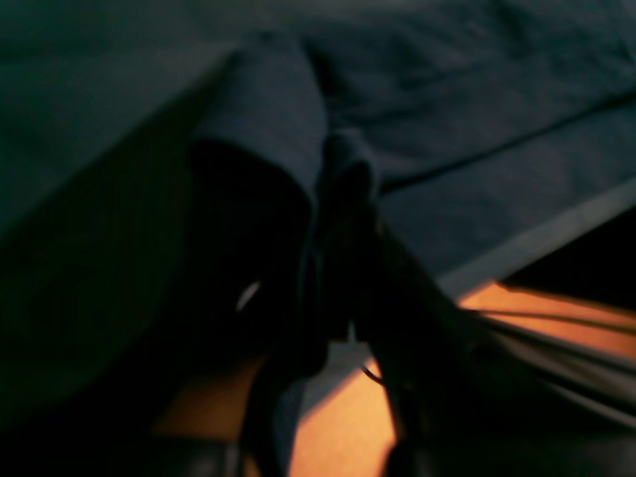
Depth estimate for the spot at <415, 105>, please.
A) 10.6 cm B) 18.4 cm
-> B
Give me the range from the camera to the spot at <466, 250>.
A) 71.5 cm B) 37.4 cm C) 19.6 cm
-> C
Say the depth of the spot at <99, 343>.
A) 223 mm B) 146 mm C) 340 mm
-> B
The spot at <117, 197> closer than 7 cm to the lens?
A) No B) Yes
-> A
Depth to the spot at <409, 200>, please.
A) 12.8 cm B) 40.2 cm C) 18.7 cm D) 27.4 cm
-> C
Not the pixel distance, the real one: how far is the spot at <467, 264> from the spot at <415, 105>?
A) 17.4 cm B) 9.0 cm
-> B
